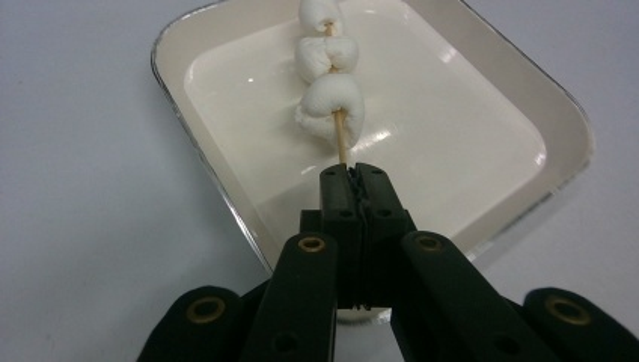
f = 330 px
Query: Given pixel <259, 144> and pixel <264, 245>, return the one farther from the camera.
Result: The more distant is pixel <259, 144>.
Query: Which one is closer up, the white rectangular tray near <556, 113> or the thin wooden skewer near <341, 147>?
Result: The thin wooden skewer is closer to the camera.
Query: Depth check: which is nearer the camera, pixel <247, 26> or pixel <234, 267>?
Result: Pixel <234, 267> is closer to the camera.
Query: What's the distance to pixel <77, 136> from the camera position in centimeters?
Result: Roughly 13.8 centimeters.
Query: What's the z-distance of pixel <516, 62> from the camera in centimeters?
Result: 15.5 centimeters from the camera.
